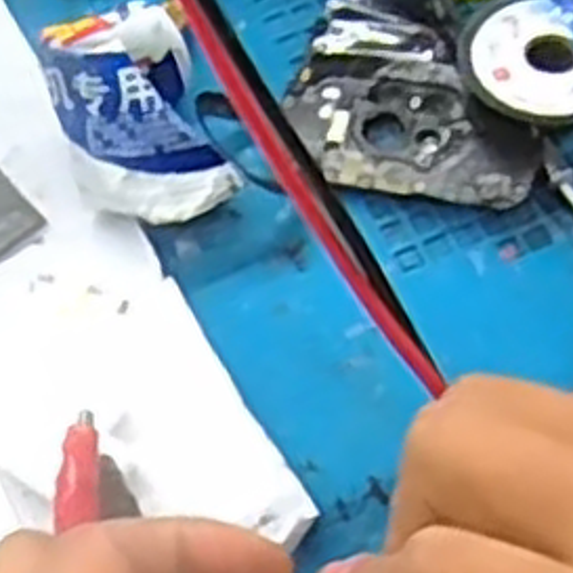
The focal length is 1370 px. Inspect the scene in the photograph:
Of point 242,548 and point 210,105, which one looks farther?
point 210,105

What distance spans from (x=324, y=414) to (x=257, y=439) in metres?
0.02

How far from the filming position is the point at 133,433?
1.088ft

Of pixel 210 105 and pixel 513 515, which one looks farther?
pixel 210 105

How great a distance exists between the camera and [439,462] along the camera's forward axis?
27.5 cm

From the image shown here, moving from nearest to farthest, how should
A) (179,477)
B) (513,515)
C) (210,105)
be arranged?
1. (513,515)
2. (179,477)
3. (210,105)

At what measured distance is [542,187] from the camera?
360 millimetres

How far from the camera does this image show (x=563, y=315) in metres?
0.35

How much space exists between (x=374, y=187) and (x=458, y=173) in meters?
0.02

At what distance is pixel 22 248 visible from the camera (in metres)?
0.35

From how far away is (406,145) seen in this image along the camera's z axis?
36.1cm

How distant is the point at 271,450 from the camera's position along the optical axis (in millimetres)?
326

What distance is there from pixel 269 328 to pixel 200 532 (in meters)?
0.08

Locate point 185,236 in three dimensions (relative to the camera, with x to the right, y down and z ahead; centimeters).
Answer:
(-2.6, -1.3, 35.6)

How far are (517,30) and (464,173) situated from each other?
0.04 m

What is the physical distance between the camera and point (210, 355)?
0.34 metres

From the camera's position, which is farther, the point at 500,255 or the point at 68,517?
the point at 500,255

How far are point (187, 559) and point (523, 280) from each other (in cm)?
12.6

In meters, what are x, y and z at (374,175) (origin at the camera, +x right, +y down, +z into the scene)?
(0.023, -0.029, 0.358)

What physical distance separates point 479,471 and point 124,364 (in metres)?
0.10

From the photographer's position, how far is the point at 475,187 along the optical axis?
0.35 meters

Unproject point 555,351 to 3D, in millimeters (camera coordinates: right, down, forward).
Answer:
(66, 16, 346)

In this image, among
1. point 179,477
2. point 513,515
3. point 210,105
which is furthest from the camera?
point 210,105
